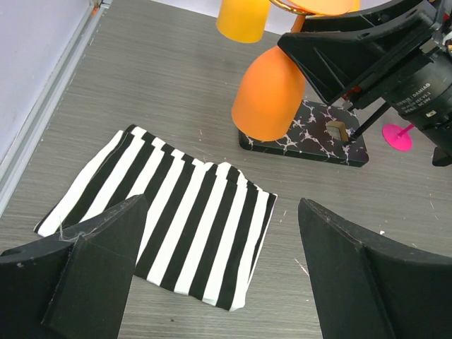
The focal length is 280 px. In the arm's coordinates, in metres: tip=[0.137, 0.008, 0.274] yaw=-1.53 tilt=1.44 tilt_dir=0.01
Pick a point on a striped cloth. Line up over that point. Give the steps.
Striped cloth: pixel (209, 215)
Spot straight below the gripper: (182, 282)
Gap right in the picture ≈ 0.033 m
Gap up in the picture ≈ 0.098 m
Picture right, in the arm's axes = (cos(yaw), sin(yaw)) = (cos(-1.53), sin(-1.53)) = (0.041, -0.999)
Picture up, in the arm's axes = (-sin(yaw), cos(yaw)) = (0.999, 0.041)
Move = gap right × picture right + gap up × picture up = 0.033 × (0.041, -0.999) + 0.098 × (0.999, 0.041) = (0.099, -0.029) m
Goal = tip + move = (0.137, 0.008) + (0.099, -0.029) = (0.236, -0.021) m
Distance to move = √(0.099² + (-0.029)²) = 0.103 m
Already lined up (within 0.02 m)? 0.103 ≥ 0.02, so no
